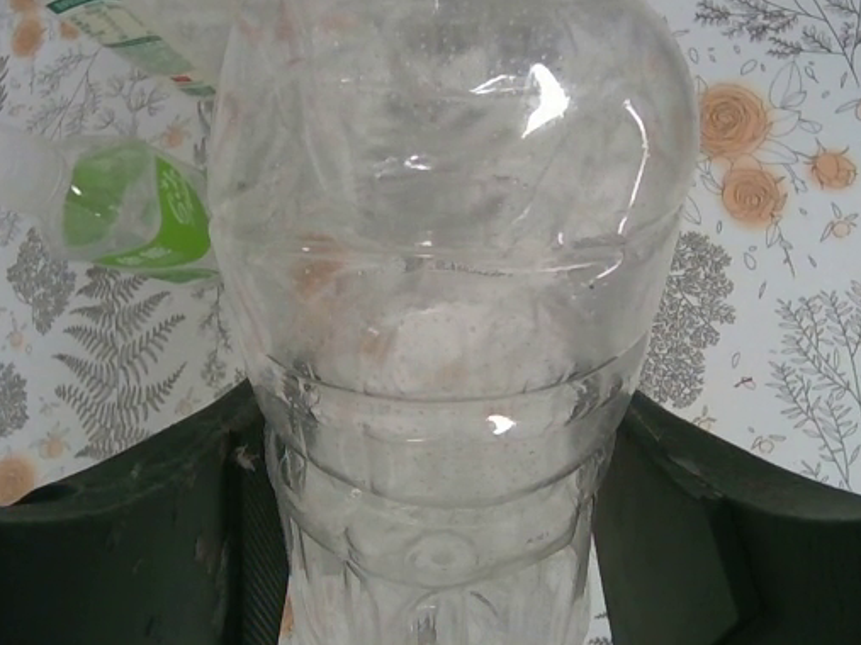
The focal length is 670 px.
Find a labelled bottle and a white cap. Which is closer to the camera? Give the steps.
Labelled bottle: pixel (114, 204), depth ≈ 29.7 cm
White cap: pixel (9, 167), depth ≈ 26.2 cm
Comparison: 26.2 < 29.7
Answer: white cap
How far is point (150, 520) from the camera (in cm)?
7.2
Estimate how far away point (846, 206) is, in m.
0.319
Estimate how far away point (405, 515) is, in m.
0.081
